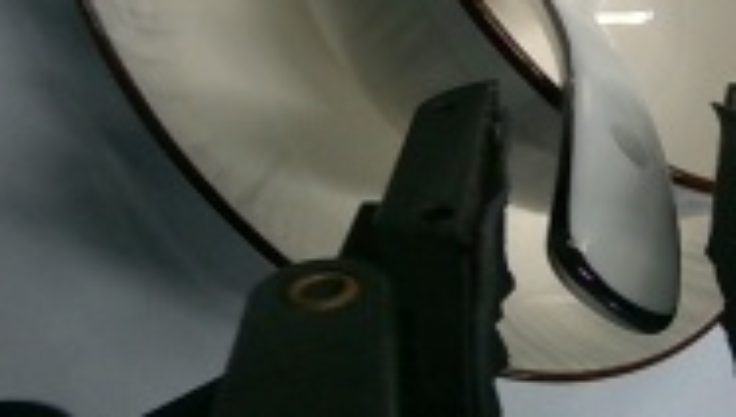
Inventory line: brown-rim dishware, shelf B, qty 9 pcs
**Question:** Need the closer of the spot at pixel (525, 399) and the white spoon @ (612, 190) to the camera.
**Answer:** the white spoon @ (612, 190)

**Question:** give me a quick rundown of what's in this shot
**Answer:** Black gripper jaws are in the foreground on either side of a glossy white piece with a dark edge. Behind them are pale, round dishware shapes with thin brown rims. The surface around them is bluish-grey and the image is fairly blurry.

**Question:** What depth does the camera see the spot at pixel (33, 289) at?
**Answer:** 13.8 cm

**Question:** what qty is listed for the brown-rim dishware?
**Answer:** 9 pcs

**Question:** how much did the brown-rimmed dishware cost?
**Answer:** The photo doesn't show a price, so I can't tell.

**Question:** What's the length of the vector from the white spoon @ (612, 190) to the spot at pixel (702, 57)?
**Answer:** 10.3 cm

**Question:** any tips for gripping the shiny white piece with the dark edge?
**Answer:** Grip gently, it looks slippery

